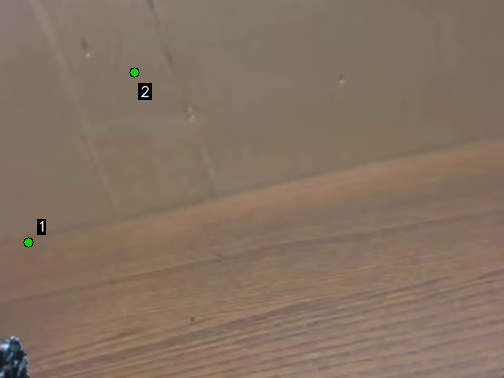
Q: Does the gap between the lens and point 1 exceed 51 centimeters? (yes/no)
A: Yes
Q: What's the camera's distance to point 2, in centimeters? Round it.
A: 61 centimeters
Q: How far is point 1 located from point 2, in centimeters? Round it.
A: 30 centimeters
